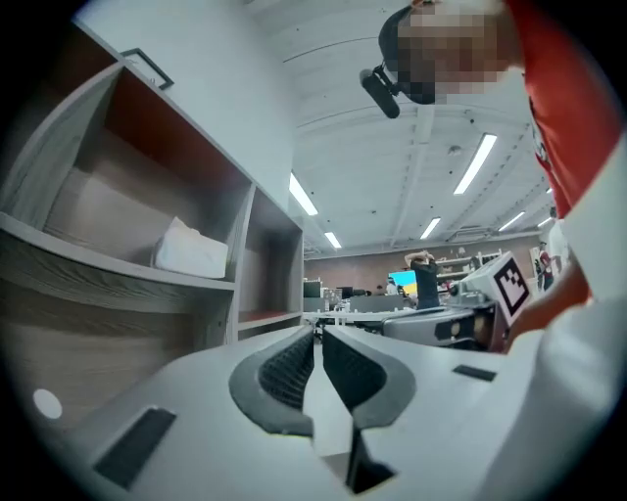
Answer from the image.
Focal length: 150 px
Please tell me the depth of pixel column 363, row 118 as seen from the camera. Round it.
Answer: 4 feet
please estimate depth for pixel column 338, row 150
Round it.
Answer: 6 feet
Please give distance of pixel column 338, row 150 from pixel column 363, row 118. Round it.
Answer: 2 feet
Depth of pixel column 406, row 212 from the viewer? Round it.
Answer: 9 feet
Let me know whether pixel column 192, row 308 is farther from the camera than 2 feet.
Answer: No
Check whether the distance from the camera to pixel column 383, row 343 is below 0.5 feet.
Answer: Yes
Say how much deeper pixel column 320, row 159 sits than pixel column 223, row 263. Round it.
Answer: 6 feet
